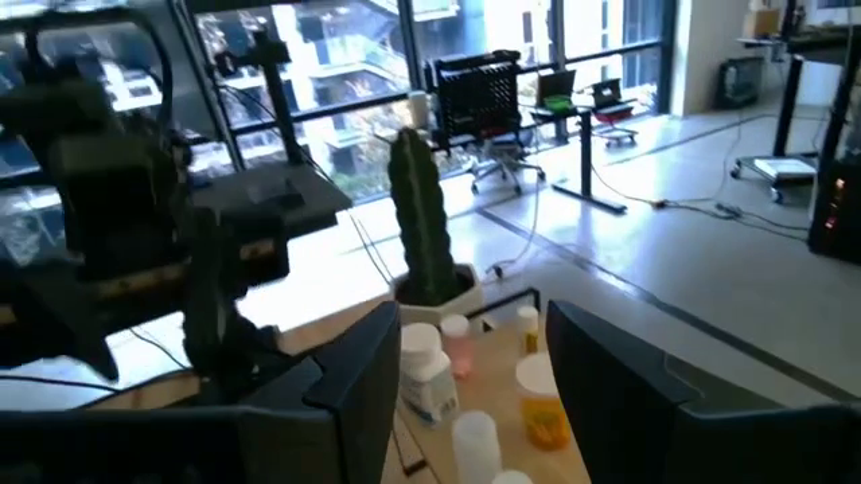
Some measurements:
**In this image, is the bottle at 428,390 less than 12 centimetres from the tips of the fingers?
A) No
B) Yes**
A

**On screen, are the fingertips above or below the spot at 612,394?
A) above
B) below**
A

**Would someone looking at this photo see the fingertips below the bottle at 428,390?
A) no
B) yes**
A

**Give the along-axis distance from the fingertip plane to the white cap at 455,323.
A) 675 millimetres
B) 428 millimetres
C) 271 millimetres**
C

